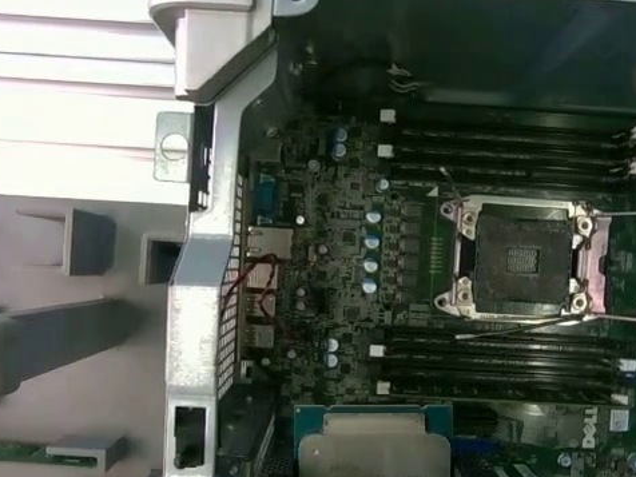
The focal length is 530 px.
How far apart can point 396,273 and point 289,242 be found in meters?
0.070

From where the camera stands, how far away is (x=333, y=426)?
141mm

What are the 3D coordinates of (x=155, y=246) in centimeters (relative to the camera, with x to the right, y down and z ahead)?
(-9.2, 0.5, 30.5)

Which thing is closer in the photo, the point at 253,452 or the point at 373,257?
the point at 253,452

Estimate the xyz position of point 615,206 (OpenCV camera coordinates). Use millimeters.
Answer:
(182, -20, 315)

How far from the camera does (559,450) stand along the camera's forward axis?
0.310 meters

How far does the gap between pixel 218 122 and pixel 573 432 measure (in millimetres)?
279

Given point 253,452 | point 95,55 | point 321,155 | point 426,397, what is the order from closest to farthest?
point 253,452
point 426,397
point 321,155
point 95,55

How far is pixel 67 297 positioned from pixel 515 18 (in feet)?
0.962

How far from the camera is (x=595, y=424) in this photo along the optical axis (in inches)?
12.21

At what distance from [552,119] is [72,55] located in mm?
302

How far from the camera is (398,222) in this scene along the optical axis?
0.319 m

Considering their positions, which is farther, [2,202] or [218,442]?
[2,202]

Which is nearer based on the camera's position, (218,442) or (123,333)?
(218,442)

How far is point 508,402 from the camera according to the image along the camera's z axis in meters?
0.306

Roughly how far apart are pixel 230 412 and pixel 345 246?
0.385ft

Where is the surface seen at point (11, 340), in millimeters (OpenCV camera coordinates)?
(-118, 39, 205)

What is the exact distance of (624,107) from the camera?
1.011 feet

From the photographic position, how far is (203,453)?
169 millimetres

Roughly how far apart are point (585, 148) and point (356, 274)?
6.25 inches

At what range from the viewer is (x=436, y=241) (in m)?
0.318

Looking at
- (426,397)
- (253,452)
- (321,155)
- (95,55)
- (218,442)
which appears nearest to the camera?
(218,442)

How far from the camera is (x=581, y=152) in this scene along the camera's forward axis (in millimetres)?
315
